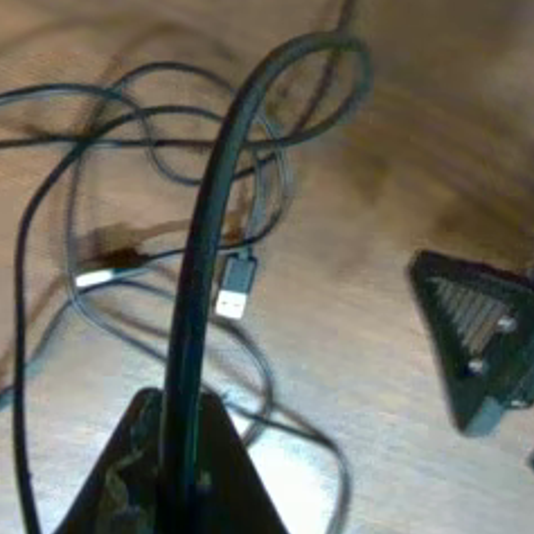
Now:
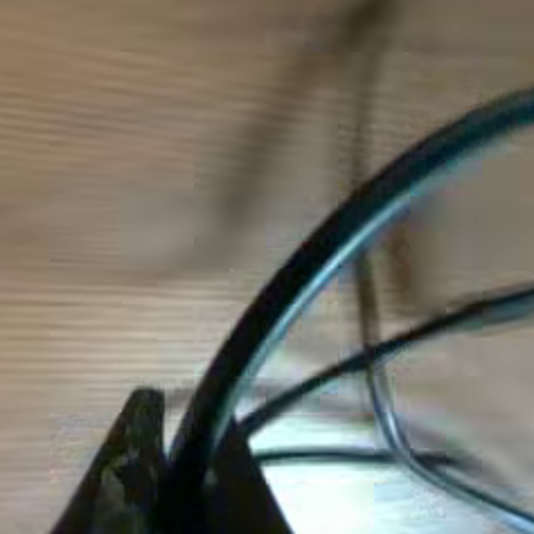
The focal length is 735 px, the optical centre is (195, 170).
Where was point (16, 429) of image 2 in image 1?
[45, 231]
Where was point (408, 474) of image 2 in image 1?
[226, 341]
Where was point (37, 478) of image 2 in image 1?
[45, 258]
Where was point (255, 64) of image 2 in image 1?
[212, 105]
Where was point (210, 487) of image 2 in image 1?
on the gripper
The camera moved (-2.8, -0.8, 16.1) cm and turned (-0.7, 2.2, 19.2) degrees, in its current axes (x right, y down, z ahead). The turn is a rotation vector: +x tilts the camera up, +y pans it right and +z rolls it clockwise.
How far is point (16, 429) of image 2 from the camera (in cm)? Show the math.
Same point in image 1: (45, 231)
Lens distortion: small
With the camera's turn undone = (45, 231) rotated by (0.7, -2.2, -19.2) degrees = (43, 274)
Disparity in y = 274 - 429 = -155 px
Pixels from centre = 274 - 170 = 104 px
Depth = (focal length * move down - pixels from centre * move ahead) / disparity = (735 * (-0.8) - 104 * 16.1) / (-155) = (-588 - 1674.4) / (-155) = -2262.4 / (-155) = 14.6 cm
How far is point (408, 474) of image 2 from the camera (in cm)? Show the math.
Same point in image 1: (226, 341)
Lens distortion: small
With the camera's turn undone = (226, 341) rotated by (0.7, -2.2, -19.2) degrees = (251, 316)
Disparity in y = 316 - 474 = -158 px
Pixels from centre = 316 - 170 = 146 px
Depth = (focal length * move down - pixels from centre * move ahead) / disparity = (735 * (-0.8) - 146 * 16.1) / (-158) = (-588 - 2350.6) / (-158) = -2938.6 / (-158) = 18.6 cm
